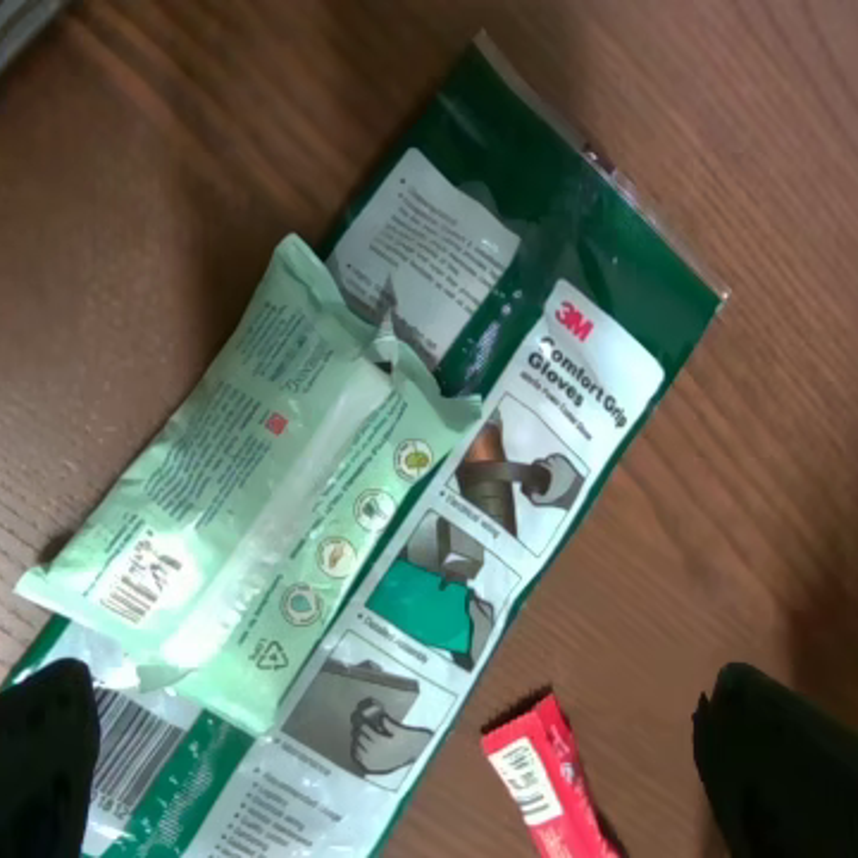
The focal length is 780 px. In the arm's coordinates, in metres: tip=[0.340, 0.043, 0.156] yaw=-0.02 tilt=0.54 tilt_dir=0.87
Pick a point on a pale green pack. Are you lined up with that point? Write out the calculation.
Pale green pack: pixel (206, 570)
Going straight down, the gripper lands at: (222, 528)
Gap right in the image ≈ -0.005 m
Gap up in the image ≈ -0.012 m
Image right, in the arm's axes = (cos(yaw), sin(yaw)) = (cos(-0.02), sin(-0.02)) = (1.000, -0.020)
Image up, in the arm's axes = (-sin(yaw), cos(yaw)) = (0.020, 1.000)
Move = gap right * image right + gap up * image up = -0.005 * (1.000, -0.020) + (-0.012) * (0.020, 1.000) = (-0.005, -0.012) m
Target = tip + move = (0.340, 0.043) + (-0.005, -0.012) = (0.335, 0.031) m
Length of the move = sqrt((-0.005)^2 + (-0.012)^2) = 0.013 m
Lined up (within 0.02 m)? 0.013 < 0.02, so yes
